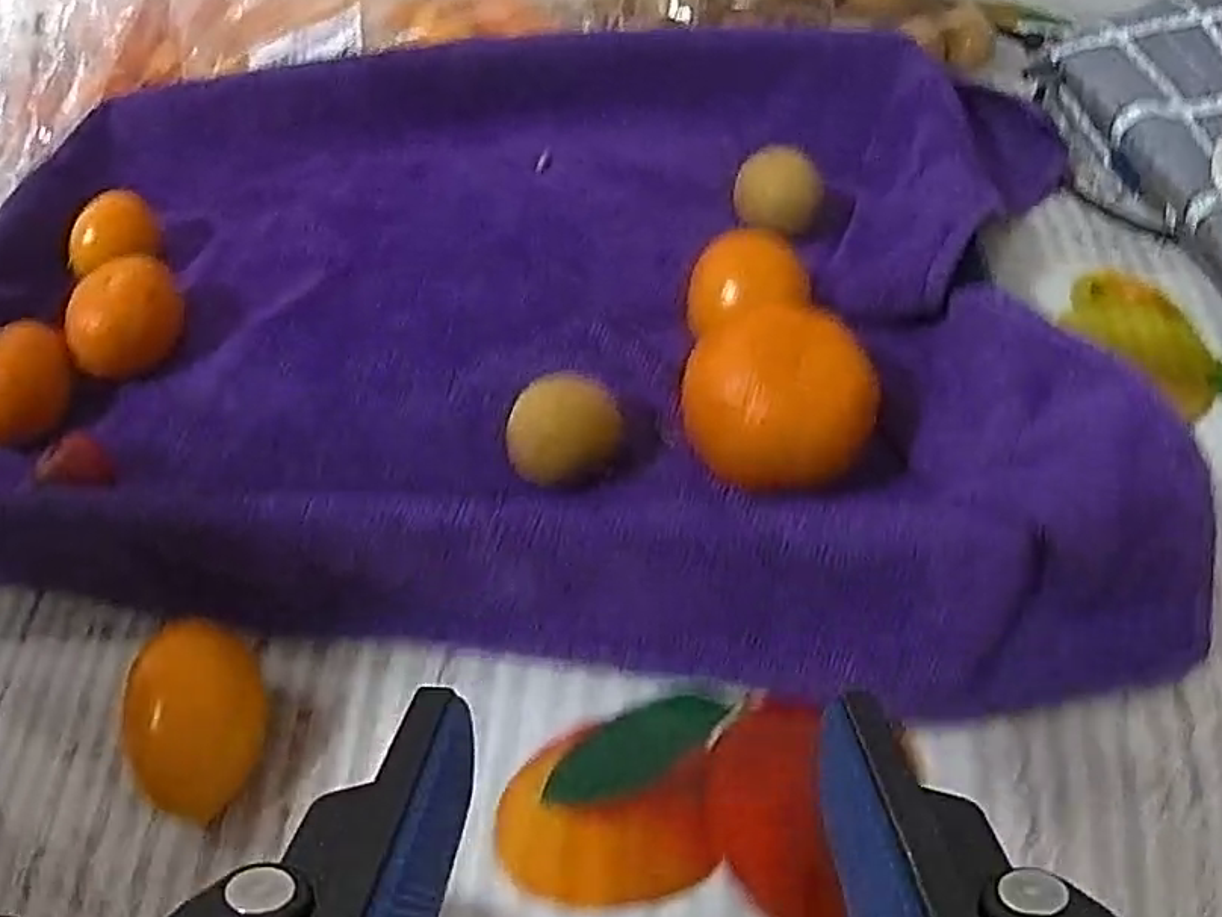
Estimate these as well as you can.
Question: If the arm must stay on the far side of the small red fruit at (76, 460) from the smaller orange at (744, 280), which side of the small red fruit at (76, 460) should it be on, left or right?
Answer: Left

Question: Which would take less wrapping paper to cover completely, the tan round fruit at (563, 427) or the purple towel at (381, 537)?
Answer: The tan round fruit

Question: If the arm adds an item to the left end of the row formed by the small red fruit at (76, 460) and the large orange at (779, 394), which one does it go next to, the small red fruit at (76, 460) or the large orange at (779, 394)?
Answer: The small red fruit

Question: Suppose the large orange at (779, 394) and the tan round fruit at (563, 427) swapped spots. In the image, which side of the large orange at (779, 394) would the tan round fruit at (563, 427) then be on: right or left?
Answer: Right

